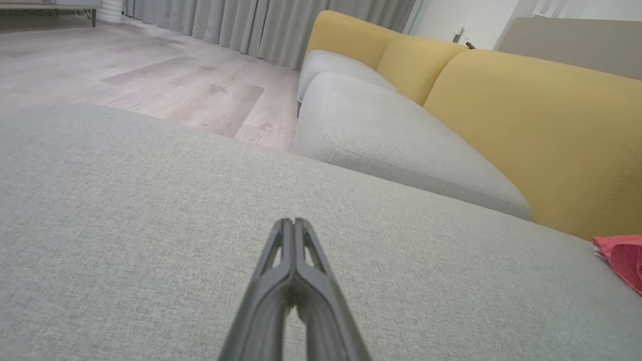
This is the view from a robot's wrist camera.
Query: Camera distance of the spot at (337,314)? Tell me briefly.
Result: 65mm or so.
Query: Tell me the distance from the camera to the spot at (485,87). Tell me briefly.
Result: 1198mm or so.
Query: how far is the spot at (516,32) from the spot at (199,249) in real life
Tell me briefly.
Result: Approximately 1914mm.
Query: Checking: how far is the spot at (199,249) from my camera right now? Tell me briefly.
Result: Around 207mm.
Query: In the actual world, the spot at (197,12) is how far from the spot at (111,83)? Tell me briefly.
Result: Just about 2193mm.
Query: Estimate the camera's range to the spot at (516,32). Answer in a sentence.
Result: The depth is 1612mm.
